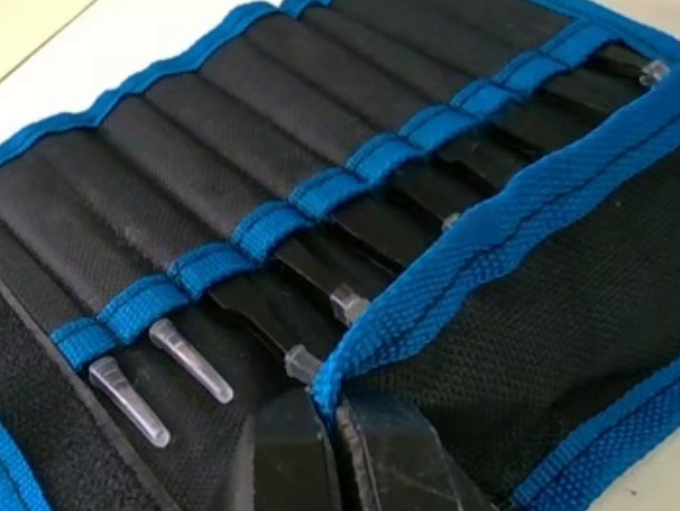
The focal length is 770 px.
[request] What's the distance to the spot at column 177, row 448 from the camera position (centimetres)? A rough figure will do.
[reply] 13 centimetres
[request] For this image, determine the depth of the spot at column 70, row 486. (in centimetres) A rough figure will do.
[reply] 13 centimetres
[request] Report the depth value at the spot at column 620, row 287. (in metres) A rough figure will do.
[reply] 0.14 metres
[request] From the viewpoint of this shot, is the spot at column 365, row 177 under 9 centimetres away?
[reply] no
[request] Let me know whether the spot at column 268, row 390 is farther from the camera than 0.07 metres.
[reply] yes
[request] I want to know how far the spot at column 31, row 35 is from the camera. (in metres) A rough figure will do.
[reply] 0.26 metres
